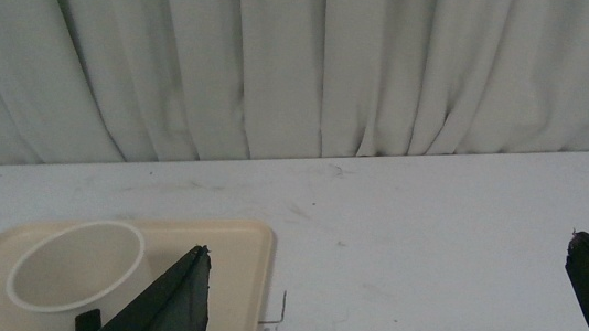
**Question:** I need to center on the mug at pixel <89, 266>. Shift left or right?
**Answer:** left

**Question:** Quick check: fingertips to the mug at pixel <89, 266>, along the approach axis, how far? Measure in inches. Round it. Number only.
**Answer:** 8

